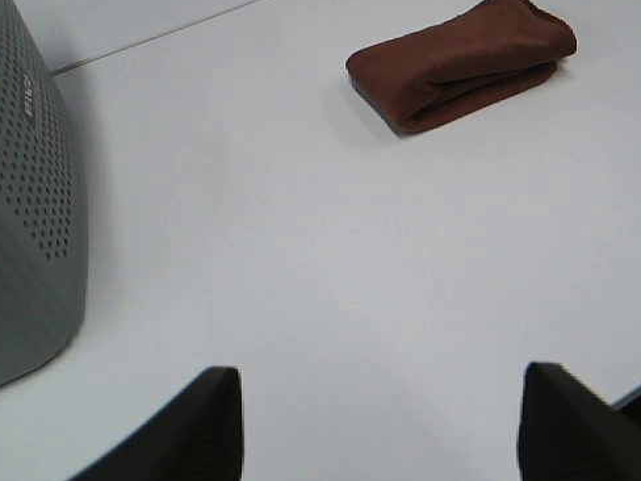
**how far forward along the gripper's axis is the basket at column 13, row 216 relative to the finger tips
Options: 12 cm | 26 cm**
26 cm

